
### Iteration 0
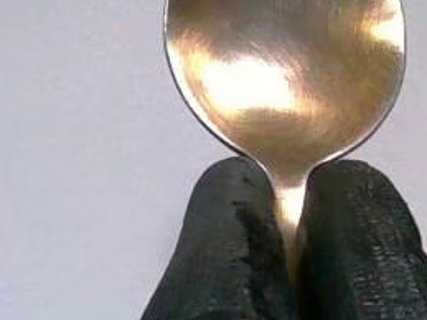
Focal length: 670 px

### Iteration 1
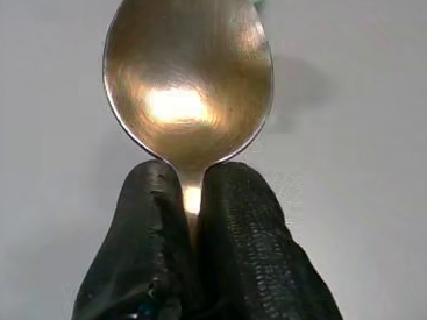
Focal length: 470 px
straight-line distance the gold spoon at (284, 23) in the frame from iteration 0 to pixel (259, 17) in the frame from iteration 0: 0.005 metres.
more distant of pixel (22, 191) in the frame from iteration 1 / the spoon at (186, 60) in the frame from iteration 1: Pixel (22, 191) in the frame from iteration 1.
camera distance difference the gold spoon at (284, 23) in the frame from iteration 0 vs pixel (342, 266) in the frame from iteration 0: 0.049 metres.
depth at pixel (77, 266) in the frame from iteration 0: 0.324 metres.
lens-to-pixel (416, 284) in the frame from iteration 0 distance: 0.066 metres.
